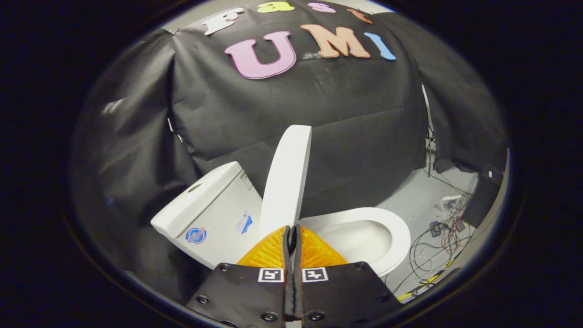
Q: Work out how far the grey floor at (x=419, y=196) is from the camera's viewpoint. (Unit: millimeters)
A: It's about 733 millimeters away.
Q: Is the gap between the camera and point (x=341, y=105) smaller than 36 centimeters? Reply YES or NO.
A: NO
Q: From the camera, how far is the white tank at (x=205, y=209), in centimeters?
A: Close to 27.3 centimeters.
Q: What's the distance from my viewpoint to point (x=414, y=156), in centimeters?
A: Looks like 79.1 centimeters.
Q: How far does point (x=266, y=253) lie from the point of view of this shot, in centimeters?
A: The depth is 8.9 centimeters.
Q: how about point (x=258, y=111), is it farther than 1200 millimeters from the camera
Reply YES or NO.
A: NO
